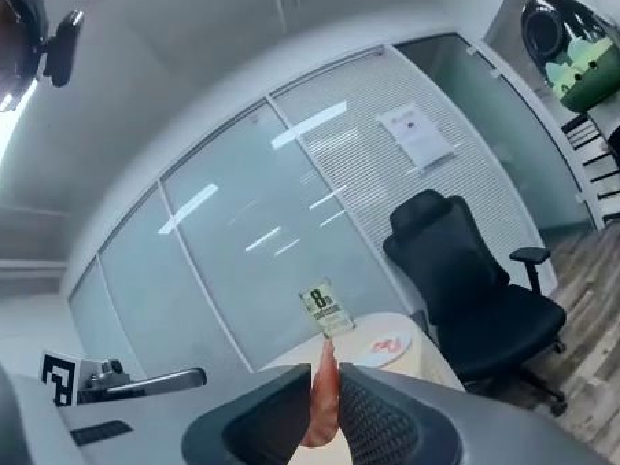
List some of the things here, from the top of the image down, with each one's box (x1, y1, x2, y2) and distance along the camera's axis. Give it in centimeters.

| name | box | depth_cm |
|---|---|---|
| white paper sheet | [376, 103, 454, 170] | 118.9 |
| black office chair | [383, 189, 567, 416] | 74.0 |
| white plate | [355, 332, 412, 368] | 51.1 |

